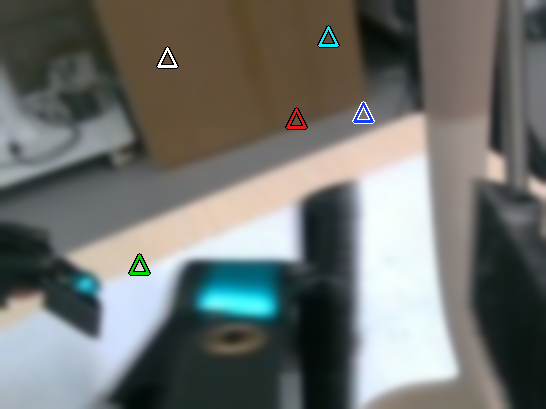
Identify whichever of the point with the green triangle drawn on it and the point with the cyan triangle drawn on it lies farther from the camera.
The point with the cyan triangle drawn on it

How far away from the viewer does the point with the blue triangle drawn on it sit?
2.09 metres

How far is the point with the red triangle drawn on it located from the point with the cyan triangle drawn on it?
0.28 metres

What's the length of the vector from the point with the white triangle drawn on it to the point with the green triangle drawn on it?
1.34 metres

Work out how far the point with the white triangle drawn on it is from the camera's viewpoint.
1.86 metres

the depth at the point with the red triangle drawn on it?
2.09 metres

